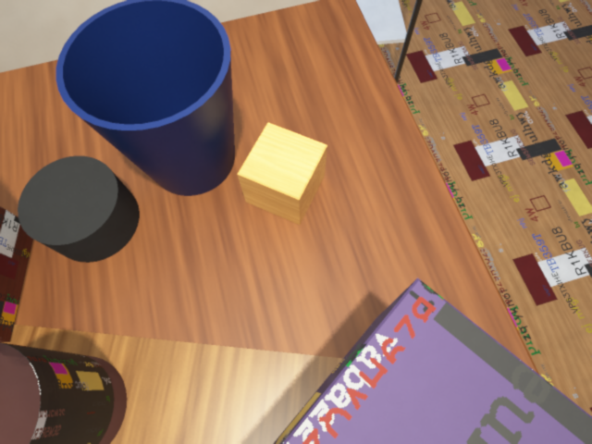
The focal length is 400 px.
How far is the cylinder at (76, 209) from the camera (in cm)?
21.2
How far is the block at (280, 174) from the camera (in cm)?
22.7
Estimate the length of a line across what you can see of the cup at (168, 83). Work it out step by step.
Actual size ~ 7.4 cm
Endpoints: (114, 147), (219, 23)
Size in the image = sqrt((219 - 114)**2 + (147 - 23)**2) = 162 px
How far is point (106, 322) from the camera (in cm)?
21.7
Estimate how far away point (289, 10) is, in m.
0.30
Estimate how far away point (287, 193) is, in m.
0.20
